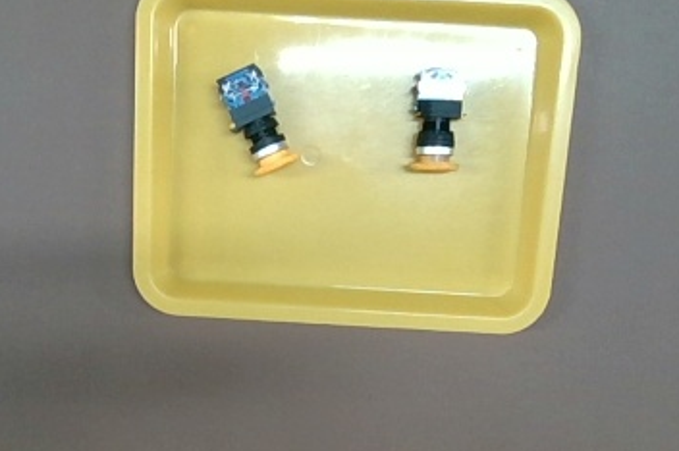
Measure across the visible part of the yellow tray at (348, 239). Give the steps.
Physical size ≈ 33.1 cm
Opposite edges: (136, 140), (564, 163)
Apparent size = sqrt((564 - 136)^2 + (163 - 140)^2) = 429 px
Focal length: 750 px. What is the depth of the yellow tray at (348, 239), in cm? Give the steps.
Distance from the camera = focal length * physical size / apparent size = 750 * 33.1 / 429 = 57.9 cm
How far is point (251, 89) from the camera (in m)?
0.56
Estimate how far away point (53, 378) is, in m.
0.64
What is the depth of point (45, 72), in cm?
59.5
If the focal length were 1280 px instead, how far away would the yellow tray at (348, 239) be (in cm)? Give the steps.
Distance from the camera = focal length * physical size / apparent size = 1280 * 33.1 / 429 = 98.8 cm
